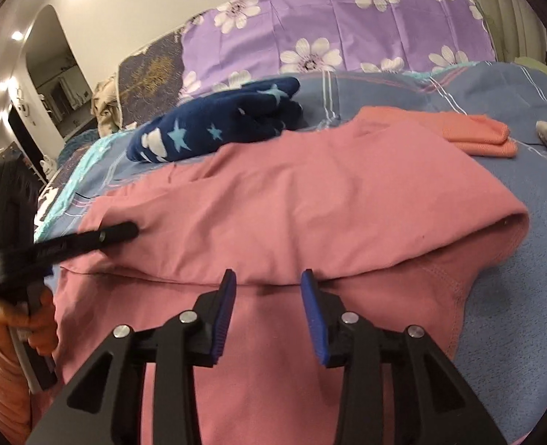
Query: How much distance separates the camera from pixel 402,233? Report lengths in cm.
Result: Looks like 11.3 centimeters.
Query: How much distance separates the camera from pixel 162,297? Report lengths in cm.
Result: Looks like 14.8 centimeters.
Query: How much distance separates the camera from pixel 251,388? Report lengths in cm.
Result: Looks like 9.1 centimeters.
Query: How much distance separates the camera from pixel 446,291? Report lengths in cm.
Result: Looks like 8.6 centimeters.
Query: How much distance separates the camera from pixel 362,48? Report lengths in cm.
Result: Looks like 59.2 centimeters.
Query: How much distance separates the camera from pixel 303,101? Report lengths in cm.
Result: Looks like 41.3 centimeters.
